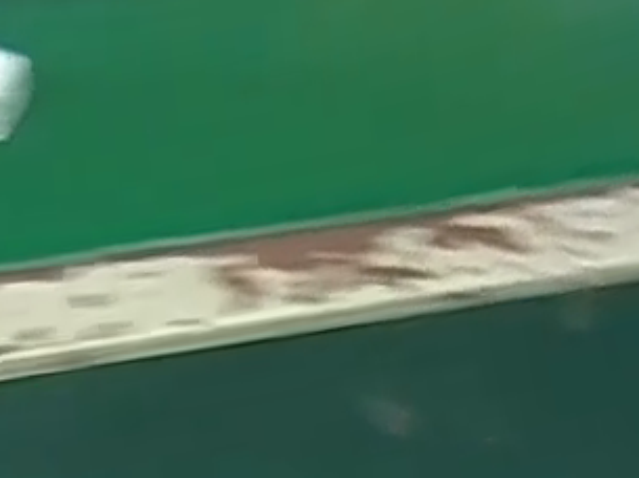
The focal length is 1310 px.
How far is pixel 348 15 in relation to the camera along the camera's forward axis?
0.828m

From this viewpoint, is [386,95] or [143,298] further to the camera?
[386,95]

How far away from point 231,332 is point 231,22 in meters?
0.424

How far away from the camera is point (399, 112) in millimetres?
836

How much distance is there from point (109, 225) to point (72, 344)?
16.49 inches

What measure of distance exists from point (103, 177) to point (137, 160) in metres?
0.025

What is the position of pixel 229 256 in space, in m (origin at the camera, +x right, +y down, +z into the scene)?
(-0.033, 0.006, 0.480)

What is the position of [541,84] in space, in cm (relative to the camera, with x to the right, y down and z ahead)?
(13.5, -9.4, 81.2)

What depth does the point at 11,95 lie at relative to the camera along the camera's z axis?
0.519 meters

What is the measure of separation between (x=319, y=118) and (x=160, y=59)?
0.363ft

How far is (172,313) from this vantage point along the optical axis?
457 millimetres

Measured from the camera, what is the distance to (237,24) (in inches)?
33.13

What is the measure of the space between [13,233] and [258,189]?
0.529ft

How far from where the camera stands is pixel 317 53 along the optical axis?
0.837m

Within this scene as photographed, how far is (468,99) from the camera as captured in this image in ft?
2.713

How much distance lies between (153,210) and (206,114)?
7.2 centimetres

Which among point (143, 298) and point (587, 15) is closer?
point (143, 298)

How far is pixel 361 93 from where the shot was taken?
2.751 feet

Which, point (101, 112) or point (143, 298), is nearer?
point (143, 298)

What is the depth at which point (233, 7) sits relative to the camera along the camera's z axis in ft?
2.753

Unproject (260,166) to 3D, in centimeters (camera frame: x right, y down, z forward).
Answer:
(-3.8, -4.7, 85.5)
